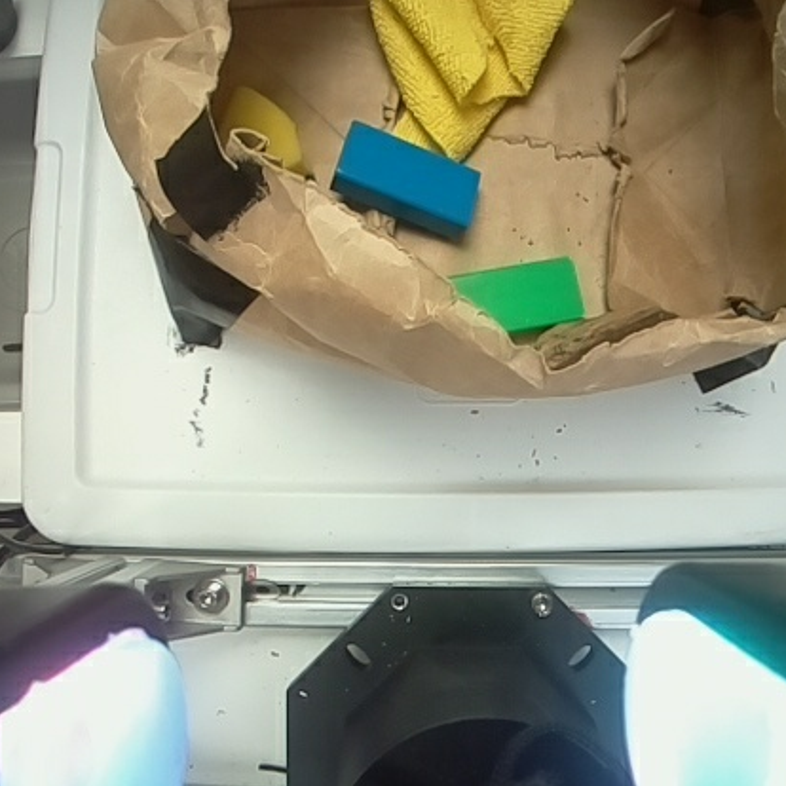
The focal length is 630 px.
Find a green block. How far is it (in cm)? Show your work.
Position in the image: (528, 297)
Endpoints: (513, 265), (524, 331)
Apparent size = √((524 - 513)² + (331 - 265)²) = 67 px
Real size ≈ 2.9 cm
Distance from the camera = focal length · real size / apparent size = 630 · 2.9 / 67 = 27.3 cm
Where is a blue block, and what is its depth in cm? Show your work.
Position in the image: (397, 179)
Endpoints: (340, 155), (474, 210)
Apparent size = √((474 - 340)² + (210 - 155)²) = 145 px
Real size ≈ 6.1 cm
Distance from the camera = focal length · real size / apparent size = 630 · 6.1 / 145 = 26.5 cm
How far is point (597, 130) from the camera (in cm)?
28.6
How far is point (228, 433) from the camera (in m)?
0.281
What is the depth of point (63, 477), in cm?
27.7
